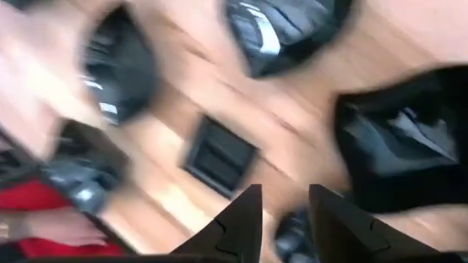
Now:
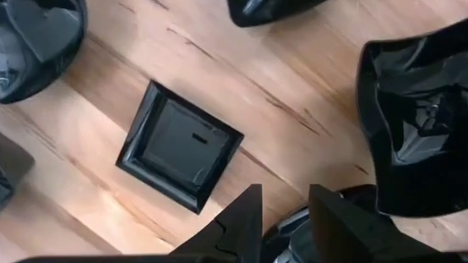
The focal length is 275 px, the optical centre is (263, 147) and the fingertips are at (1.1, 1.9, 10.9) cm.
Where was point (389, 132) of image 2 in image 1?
[364, 154]
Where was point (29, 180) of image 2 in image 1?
[129, 174]
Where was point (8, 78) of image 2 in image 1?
[118, 111]
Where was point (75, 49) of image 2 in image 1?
[154, 91]
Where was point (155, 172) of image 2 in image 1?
[205, 172]
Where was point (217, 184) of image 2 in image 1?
[244, 182]
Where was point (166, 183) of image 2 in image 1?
[212, 179]
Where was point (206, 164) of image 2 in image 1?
[236, 168]
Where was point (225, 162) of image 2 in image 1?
[248, 167]
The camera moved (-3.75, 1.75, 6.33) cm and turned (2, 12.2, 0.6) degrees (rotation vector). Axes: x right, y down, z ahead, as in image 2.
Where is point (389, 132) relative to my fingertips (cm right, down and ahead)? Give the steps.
Same point in image 1: (364, 154)
Lens distortion: small
With the camera's turn undone = (364, 154) rotated by (-2, -12.2, -0.6) degrees = (302, 162)
Disparity in x = 302 − 389 = -87 px
Pixels from centre = 302 − 263 = 39 px
Depth = (focal length × move right − pixels from centre × move ahead) ÷ disparity = (275 × (-3.75) − 39 × 6.33) ÷ (-87) = (-1031.25 − 246.87) ÷ (-87) = -1278.12 ÷ (-87) = 14.7 cm
Right of the camera = (x − centre x) × depth ÷ focal length = (389 − 263) × 14.7 ÷ 275 = 6.7 cm
Down from the camera = (y − centre y) × depth ÷ focal length = (132 − 147) × 14.7 ÷ 275 = -0.8 cm
From the fingertips = (right, down, depth) − fingertips = (6.7, -0.8, 14.7) − (1.1, 1.9, 10.9) = (5.6, -2.7, 3.8) cm
If I closed now, would that point be between the fingertips? no
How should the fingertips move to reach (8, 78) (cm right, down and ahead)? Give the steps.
Same point in image 1: (118, 111)
Lens distortion: small
With the camera's turn undone = (118, 111) rotated by (-2, -12.2, -0.6) degrees = (33, 118)
Disparity in y = 118 − 78 = 40 px
Pixels from centre = 118 − 147 = -29 px
Depth = (focal length × move down − pixels from centre × move ahead) ÷ disparity = (275 × 1.75 − (-29) × 6.33) ÷ 40 = (481.25 − (-183.57)) ÷ 40 = 664.82 ÷ 40 = 16.6 cm
Right of the camera ≈ -15.6 cm
Down from the camera ≈ -4.2 cm
From the fingertips = (right, down, depth) − fingertips = (-15.6, -4.2, 16.6) − (1.1, 1.9, 10.9) = (-16.7, -6.1, 5.7) cm
If I closed now, would that point be between the fingertips? no
